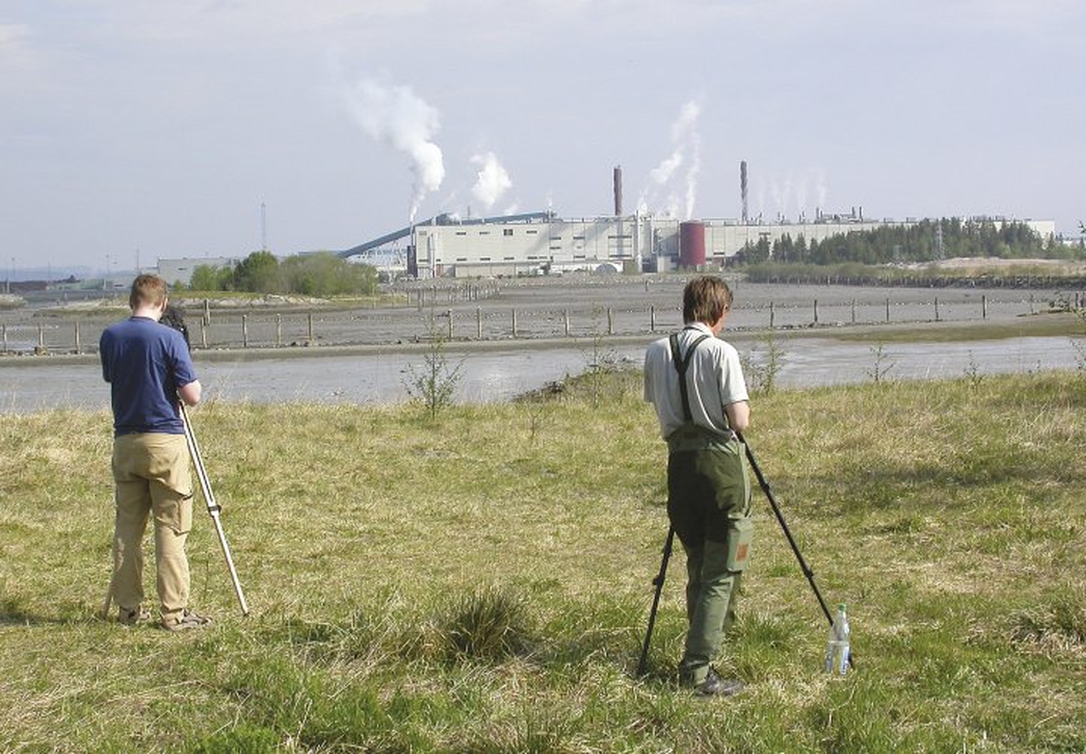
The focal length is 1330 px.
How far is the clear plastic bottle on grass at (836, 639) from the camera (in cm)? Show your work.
Opposite edges: (838, 604), (837, 674)
True size ≈ 31.9 cm
Size in pixels = √((838 - 837)² + (674 - 604)²) = 70 px
Distance from the camera = focal length · true size / size in pixels = 1330 · 31.9 / 70 = 606.1 cm
